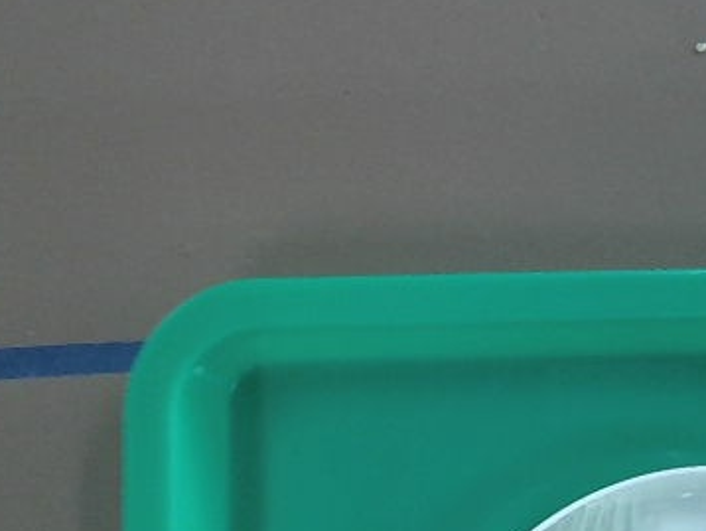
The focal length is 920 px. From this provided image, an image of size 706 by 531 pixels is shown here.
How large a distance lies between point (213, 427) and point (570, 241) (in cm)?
12.7

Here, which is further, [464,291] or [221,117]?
[221,117]

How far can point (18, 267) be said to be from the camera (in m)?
0.294

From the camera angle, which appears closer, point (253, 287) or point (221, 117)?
point (253, 287)

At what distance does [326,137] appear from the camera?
0.298 metres

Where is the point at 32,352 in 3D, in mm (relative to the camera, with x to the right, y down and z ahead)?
(-98, 27, 291)

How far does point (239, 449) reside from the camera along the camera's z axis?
0.935 ft

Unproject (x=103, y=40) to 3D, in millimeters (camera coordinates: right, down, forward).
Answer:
(-77, -69, 302)

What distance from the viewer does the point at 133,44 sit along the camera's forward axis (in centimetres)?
30.2

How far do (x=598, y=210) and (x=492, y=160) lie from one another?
3.8cm

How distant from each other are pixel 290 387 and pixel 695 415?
130 millimetres

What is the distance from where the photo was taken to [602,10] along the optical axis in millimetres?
303

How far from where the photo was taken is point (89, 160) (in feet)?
0.976

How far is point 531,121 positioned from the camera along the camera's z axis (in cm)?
29.9

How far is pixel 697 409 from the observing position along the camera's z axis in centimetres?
28.6

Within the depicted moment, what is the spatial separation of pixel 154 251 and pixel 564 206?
13.1 centimetres

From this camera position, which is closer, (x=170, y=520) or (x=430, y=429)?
(x=170, y=520)

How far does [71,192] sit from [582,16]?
6.78 inches

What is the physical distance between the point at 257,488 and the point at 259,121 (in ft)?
0.377

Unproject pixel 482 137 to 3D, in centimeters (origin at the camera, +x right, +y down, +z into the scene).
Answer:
(4.2, -4.1, 29.8)

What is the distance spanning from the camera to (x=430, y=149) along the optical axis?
0.977 feet
